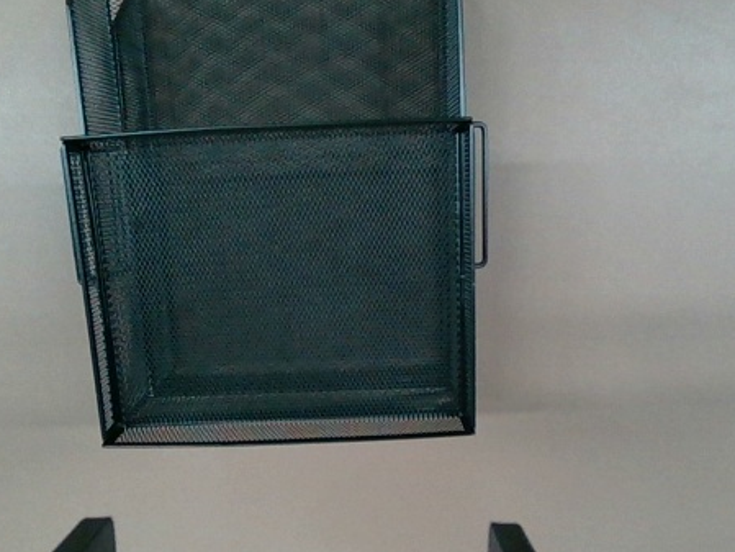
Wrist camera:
> Find the distance between the point at [585, 151] and the camera.
(A) 915 mm (B) 531 mm (C) 1575 mm (D) 2711 mm
(B)
> how far away is the point at [311, 97] from the point at [689, 485]
(A) 894 mm (B) 141 mm (C) 261 mm (D) 483 mm
(D)
> distance camera the point at [311, 97]
(A) 261 mm (B) 130 mm (C) 521 mm
(C)
> Find out if the point at [297, 76] is farther than 1000 mm from the camera
(A) No (B) Yes
(A)
> Find the distance between the point at [359, 456] and the camera.
(A) 569 mm (B) 143 mm (C) 285 mm
(A)
> How far is the point at [360, 352] from me, looking through this camera?
(A) 293 mm (B) 547 mm (C) 1022 mm
(B)
